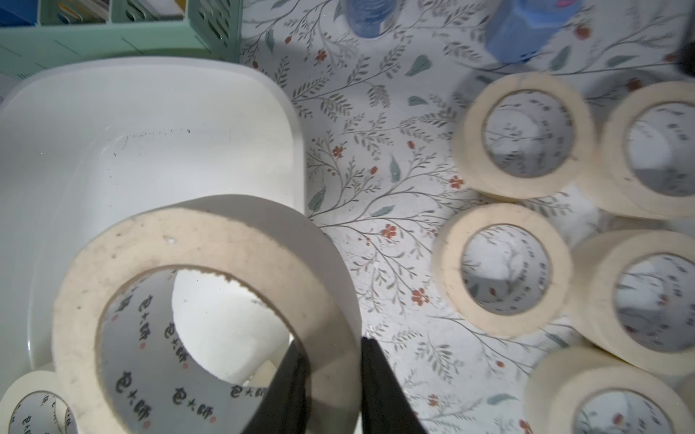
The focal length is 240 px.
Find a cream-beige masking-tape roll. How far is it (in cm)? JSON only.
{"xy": [500, 254], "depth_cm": 26.8}
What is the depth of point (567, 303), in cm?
25.1
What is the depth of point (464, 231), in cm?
23.9
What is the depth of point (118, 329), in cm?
9.9
